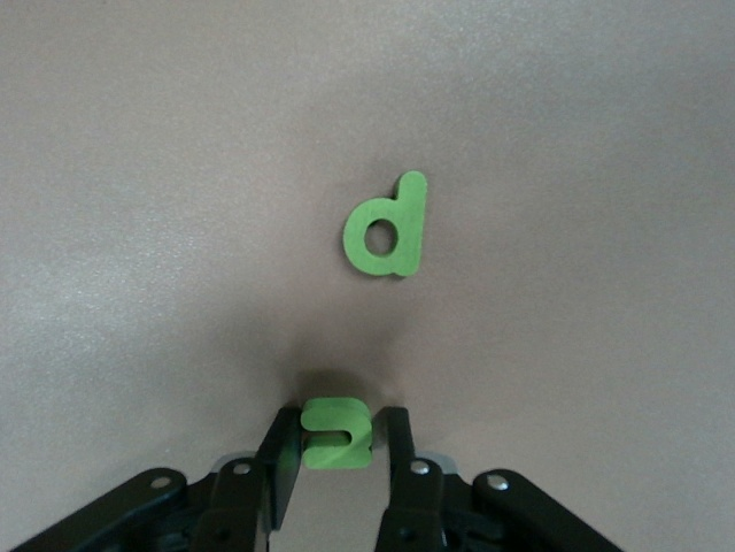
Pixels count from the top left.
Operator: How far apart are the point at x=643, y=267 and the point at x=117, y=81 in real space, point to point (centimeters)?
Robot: 17.9 centimeters
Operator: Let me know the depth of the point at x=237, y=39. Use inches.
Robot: 5.2 inches
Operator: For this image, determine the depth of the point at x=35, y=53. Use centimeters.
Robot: 13.0 centimeters
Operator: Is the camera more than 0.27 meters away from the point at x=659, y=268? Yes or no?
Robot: No
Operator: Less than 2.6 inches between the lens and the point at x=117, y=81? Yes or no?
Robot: No
